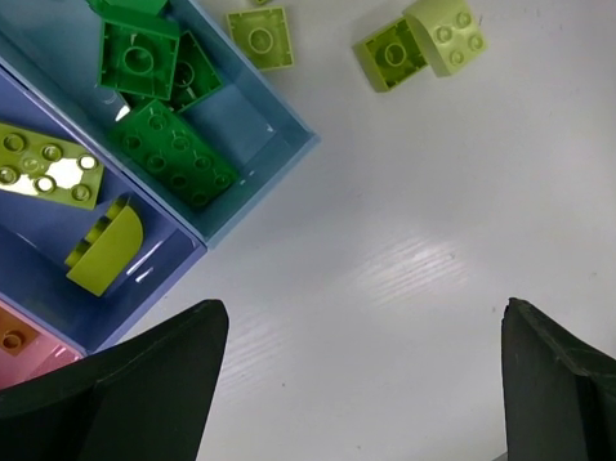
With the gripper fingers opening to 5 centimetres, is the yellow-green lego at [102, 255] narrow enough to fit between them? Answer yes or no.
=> Yes
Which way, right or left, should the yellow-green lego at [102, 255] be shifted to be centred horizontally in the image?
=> right
